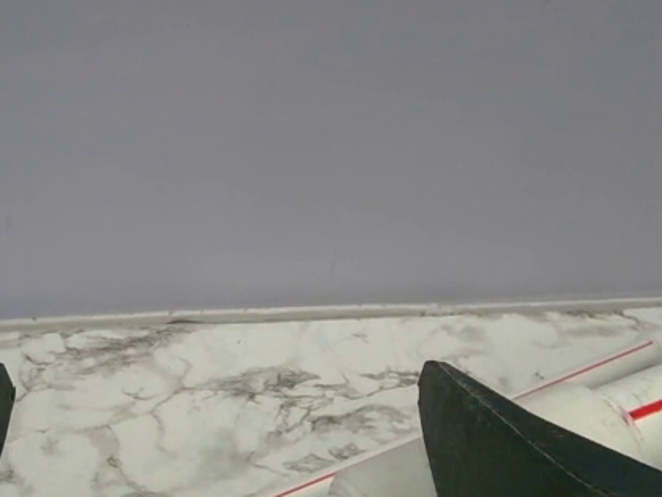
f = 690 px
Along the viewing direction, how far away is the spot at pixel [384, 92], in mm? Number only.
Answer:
553
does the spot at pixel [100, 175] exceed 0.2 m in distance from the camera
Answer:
yep
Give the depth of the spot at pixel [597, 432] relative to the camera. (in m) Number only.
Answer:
0.159
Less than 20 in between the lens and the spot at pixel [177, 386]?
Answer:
nope
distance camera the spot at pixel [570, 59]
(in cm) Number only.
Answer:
55.4
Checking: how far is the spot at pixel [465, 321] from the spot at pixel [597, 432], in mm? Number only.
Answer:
559
